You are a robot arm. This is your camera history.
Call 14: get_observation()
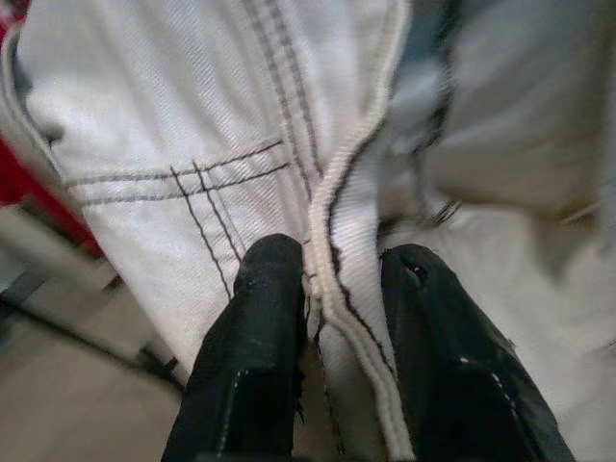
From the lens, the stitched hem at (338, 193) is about 8.1 cm away.
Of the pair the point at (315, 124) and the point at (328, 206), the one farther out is the point at (315, 124).
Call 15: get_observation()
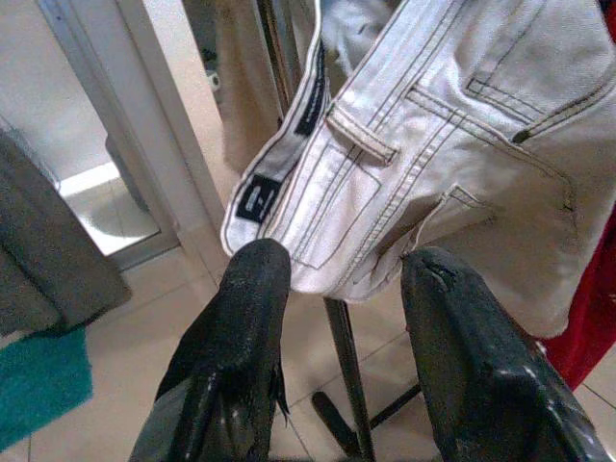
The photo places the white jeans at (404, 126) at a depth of 20.5 cm.
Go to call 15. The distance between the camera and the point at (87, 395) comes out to 94.7 cm.
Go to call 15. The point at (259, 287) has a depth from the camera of 7.4 cm.
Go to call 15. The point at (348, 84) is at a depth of 20.8 cm.
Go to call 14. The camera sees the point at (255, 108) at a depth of 10.5 cm.
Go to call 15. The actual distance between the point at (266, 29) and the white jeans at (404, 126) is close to 9.7 cm.
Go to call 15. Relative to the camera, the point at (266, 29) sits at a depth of 22.0 cm.
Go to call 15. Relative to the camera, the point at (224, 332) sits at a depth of 6.4 cm.
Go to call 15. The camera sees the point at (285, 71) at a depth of 22.8 cm.
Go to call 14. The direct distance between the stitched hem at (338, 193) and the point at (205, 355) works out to 4.0 cm.
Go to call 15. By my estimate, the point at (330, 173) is 22.4 cm from the camera.
